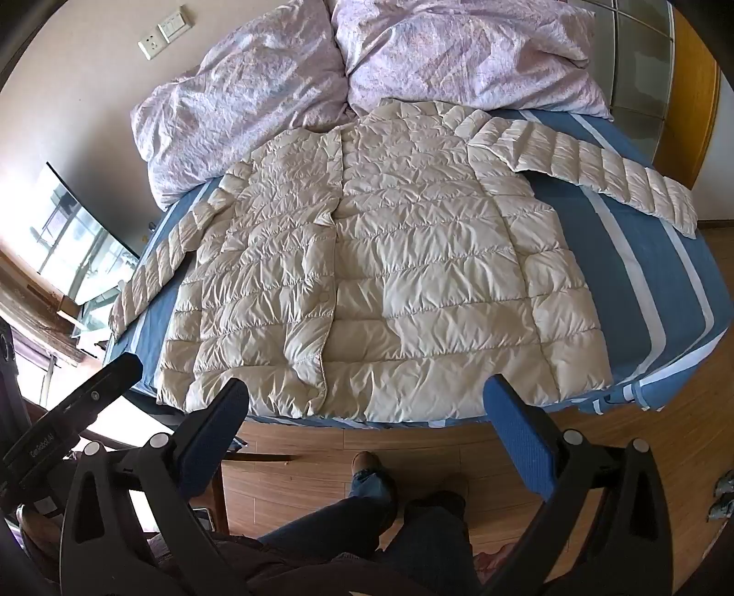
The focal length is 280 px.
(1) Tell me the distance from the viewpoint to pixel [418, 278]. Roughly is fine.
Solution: 11 inches
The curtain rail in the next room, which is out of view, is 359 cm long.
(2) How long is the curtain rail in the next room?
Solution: The curtain rail in the next room is 359 cm long.
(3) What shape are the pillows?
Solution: Roughly rectangular.
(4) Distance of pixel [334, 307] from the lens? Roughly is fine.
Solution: 12 inches
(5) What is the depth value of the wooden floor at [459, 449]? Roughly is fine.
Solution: 34 inches
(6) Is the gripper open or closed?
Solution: It's open.
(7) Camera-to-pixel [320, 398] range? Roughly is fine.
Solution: 9 inches
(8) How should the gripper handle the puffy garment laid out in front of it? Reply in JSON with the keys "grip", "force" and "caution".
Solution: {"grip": "pinch a fold of fabric at the hem or a sleeve", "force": "gentle", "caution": "avoid snagging or tearing the thin outer fabric"}
